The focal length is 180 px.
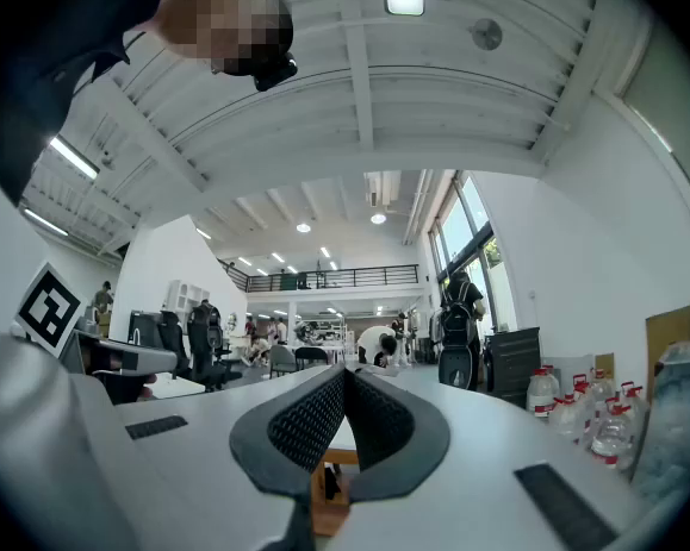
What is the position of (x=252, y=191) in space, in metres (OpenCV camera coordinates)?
(-0.969, -0.883, 1.646)

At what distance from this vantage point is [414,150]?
131.3 cm

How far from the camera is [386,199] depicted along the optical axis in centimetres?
559.1

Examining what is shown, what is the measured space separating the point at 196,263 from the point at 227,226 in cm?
410.0

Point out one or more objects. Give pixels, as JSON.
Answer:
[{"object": "cabinet", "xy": [330, 498]}]

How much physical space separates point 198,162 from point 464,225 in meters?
5.095

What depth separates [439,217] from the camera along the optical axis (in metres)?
5.275

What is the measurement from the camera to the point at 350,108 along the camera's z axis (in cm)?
113.3

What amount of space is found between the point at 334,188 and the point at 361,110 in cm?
484.8

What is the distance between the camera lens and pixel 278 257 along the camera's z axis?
7.003 m

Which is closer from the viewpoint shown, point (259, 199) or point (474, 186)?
point (474, 186)

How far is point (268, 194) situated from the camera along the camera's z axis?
18.263 ft

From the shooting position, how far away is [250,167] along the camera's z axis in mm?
1559

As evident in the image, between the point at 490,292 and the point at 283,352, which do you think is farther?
the point at 490,292

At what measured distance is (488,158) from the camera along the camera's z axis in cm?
122.7

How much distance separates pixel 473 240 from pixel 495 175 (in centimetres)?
158.1

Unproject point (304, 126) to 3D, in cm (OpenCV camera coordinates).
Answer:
(-35.0, -129.0, 126.8)

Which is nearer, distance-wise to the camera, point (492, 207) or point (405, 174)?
point (492, 207)
